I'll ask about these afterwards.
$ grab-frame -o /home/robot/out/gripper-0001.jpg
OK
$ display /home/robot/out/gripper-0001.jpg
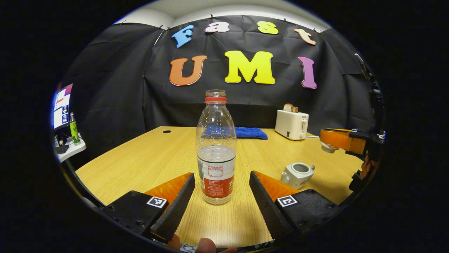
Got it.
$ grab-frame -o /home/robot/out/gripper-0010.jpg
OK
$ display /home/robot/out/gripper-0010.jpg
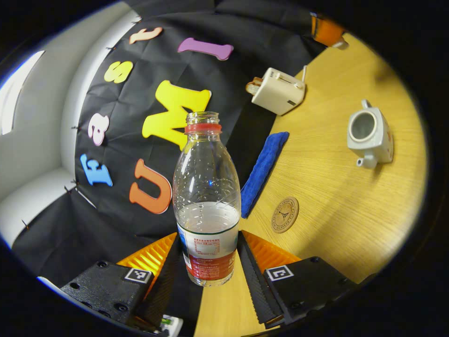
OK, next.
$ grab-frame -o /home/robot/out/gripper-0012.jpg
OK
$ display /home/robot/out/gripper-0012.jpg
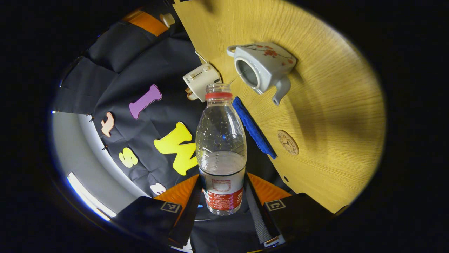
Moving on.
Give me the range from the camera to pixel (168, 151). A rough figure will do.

27 inches

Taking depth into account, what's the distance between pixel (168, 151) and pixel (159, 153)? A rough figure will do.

4 inches

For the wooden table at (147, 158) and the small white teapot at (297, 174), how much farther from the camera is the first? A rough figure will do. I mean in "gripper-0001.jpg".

5 inches

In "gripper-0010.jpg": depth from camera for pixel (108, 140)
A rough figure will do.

28 inches

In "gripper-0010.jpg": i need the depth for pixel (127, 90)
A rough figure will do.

24 inches

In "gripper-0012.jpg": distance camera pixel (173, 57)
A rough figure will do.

22 inches

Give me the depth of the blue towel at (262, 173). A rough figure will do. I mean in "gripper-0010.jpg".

19 inches

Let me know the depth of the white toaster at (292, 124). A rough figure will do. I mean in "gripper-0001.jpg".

18 inches

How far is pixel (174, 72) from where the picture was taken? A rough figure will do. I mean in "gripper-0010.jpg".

22 inches

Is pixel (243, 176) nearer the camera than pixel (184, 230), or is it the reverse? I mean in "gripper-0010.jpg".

pixel (184, 230)

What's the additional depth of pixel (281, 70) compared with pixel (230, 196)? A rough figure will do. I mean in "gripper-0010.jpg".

17 inches

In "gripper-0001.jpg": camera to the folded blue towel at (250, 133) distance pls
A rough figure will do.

21 inches

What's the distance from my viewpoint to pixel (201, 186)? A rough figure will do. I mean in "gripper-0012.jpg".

5 inches

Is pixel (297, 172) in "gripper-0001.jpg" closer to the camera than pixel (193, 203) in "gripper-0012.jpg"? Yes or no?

no

